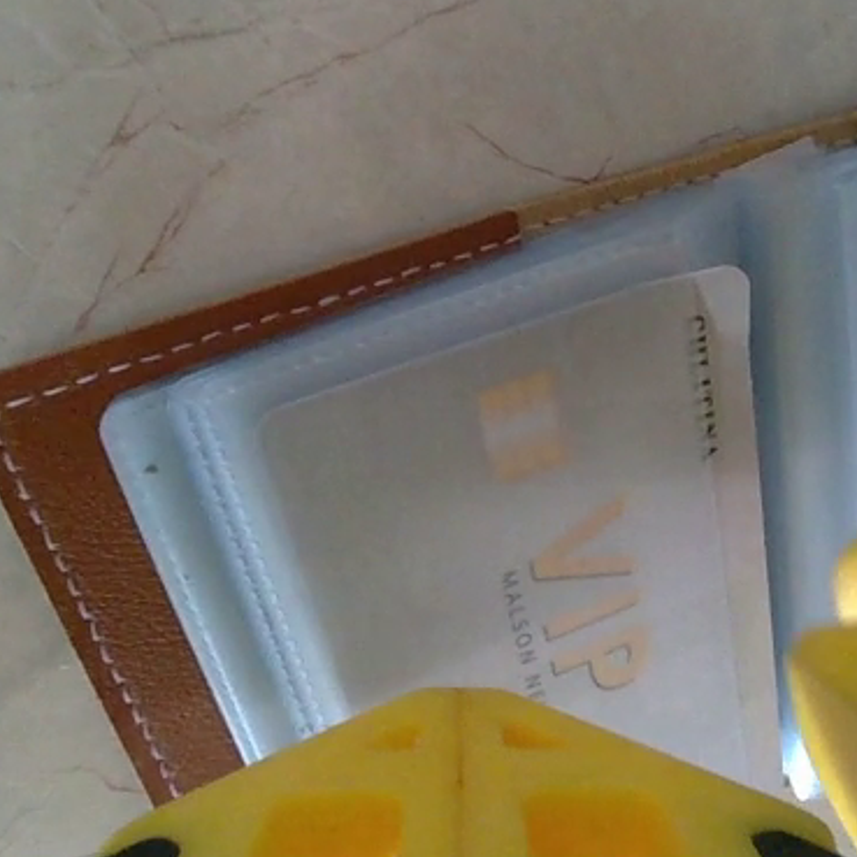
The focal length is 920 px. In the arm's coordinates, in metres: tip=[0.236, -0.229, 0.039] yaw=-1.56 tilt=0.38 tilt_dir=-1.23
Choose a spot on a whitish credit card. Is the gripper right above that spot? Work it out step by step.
Whitish credit card: at (514, 530)
Going straight down, the gripper lands at: (413, 654)
Error right in the image: about 0.012 m
Error up in the image: about 0.014 m
Image right, in the arm's axes = (cos(yaw), sin(yaw)) = (cos(-1.56), sin(-1.56)) = (0.011, -1.000)
Image up, in the arm's axes = (-sin(yaw), cos(yaw)) = (1.000, 0.011)
Move = error right * image right + error up * image up = 0.012 * (0.011, -1.000) + 0.014 * (1.000, 0.011) = (0.014, -0.012) m
Goal = tip + move = (0.236, -0.229) + (0.014, -0.012) = (0.250, -0.241) m
Distance to move = sqrt(0.014^2 + (-0.012)^2) = 0.018 m
Lined up (within 0.02 m)? 0.018 < 0.02, so yes
